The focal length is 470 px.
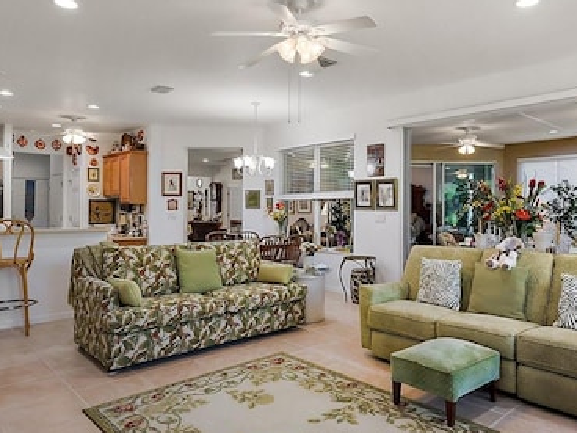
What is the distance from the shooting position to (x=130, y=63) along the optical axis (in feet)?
15.5

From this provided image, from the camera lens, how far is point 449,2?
10.3 feet

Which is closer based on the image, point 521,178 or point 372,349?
point 372,349

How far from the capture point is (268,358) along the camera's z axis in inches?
160

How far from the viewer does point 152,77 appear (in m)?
5.26

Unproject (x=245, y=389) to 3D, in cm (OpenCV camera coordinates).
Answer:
(-29, 122, 340)

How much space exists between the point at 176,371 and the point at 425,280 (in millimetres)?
2185

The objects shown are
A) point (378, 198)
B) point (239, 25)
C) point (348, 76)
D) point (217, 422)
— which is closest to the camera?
point (217, 422)

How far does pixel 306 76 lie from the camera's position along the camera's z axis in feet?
16.8

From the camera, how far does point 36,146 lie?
879 cm

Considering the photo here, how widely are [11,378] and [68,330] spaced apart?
1378mm

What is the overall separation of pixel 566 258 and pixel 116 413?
3.34 m

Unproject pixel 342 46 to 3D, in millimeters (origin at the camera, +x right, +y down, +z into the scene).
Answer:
(366, -1132, 3078)

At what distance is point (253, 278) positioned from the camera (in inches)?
202

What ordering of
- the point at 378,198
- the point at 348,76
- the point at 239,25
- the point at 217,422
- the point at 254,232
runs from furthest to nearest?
1. the point at 254,232
2. the point at 378,198
3. the point at 348,76
4. the point at 239,25
5. the point at 217,422

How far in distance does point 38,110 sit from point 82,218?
2478 mm

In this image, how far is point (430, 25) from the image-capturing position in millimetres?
3555

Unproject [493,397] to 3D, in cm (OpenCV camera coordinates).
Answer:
(137, 120, 307)

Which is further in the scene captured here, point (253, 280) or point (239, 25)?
point (253, 280)

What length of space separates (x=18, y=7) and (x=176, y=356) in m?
2.94

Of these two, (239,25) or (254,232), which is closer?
(239,25)

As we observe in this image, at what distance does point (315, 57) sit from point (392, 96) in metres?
3.10

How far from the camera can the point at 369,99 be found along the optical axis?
6.24 meters
